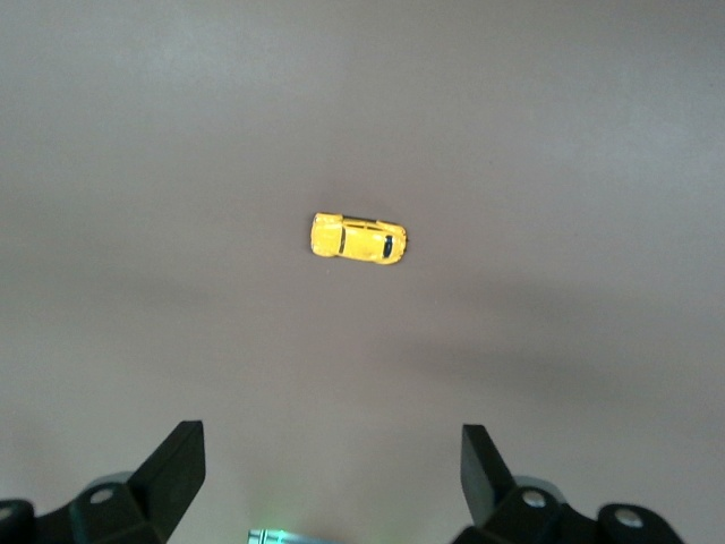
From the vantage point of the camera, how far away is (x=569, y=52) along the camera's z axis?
17.49 inches

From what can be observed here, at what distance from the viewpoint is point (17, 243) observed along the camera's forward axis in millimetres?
516

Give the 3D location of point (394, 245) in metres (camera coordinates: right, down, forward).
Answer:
(0.032, -0.031, 0.479)

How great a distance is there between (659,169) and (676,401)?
29.3 centimetres

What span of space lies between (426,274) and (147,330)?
0.350 metres

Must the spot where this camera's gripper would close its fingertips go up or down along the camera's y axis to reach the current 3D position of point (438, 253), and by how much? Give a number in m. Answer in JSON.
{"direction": "up", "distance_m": 0.083}

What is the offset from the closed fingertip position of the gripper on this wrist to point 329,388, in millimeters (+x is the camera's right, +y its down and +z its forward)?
(-35, 85, 392)

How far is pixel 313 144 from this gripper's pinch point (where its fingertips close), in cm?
37.5

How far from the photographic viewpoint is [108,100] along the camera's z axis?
470 mm

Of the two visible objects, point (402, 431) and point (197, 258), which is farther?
point (402, 431)

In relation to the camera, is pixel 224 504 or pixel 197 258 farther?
pixel 224 504

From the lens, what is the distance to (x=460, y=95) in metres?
0.459

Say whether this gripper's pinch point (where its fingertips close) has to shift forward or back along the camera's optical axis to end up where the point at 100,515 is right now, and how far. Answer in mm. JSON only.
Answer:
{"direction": "back", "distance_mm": 63}

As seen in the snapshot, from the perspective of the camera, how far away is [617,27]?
1.434ft

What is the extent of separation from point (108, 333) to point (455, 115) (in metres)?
0.490

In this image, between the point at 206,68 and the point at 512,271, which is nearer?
the point at 206,68

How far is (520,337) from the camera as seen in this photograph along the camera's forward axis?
529 mm

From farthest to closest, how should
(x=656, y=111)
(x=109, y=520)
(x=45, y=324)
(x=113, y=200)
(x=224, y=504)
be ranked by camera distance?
1. (x=224, y=504)
2. (x=45, y=324)
3. (x=113, y=200)
4. (x=656, y=111)
5. (x=109, y=520)

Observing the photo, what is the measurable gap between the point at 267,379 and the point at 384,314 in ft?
0.563

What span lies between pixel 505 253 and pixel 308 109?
271 millimetres

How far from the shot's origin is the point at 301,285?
52.1 cm

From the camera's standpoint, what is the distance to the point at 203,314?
1.753 ft

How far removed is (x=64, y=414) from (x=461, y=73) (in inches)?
25.63

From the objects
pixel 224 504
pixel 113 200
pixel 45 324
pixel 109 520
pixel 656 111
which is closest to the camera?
pixel 109 520

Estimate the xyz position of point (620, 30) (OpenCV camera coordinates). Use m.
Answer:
(0.257, -0.246, 0.437)

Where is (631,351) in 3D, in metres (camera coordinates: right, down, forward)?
(0.324, 0.095, 0.530)

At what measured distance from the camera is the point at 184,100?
468 mm
